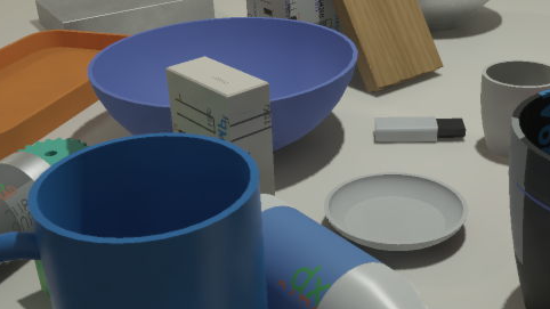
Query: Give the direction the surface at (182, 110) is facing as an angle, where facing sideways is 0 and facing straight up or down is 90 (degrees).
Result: 0
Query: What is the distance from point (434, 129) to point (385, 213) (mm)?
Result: 103
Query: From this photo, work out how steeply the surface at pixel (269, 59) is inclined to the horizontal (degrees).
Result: 54
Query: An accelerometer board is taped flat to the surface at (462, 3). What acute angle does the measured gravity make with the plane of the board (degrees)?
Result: 38
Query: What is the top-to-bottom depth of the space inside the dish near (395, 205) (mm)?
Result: 10
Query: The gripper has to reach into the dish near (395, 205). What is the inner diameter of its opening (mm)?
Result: 71
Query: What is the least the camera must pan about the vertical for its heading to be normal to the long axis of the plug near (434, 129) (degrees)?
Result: 4
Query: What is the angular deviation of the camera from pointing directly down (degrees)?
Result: 64
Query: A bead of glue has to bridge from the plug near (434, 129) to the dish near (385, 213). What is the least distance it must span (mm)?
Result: 65
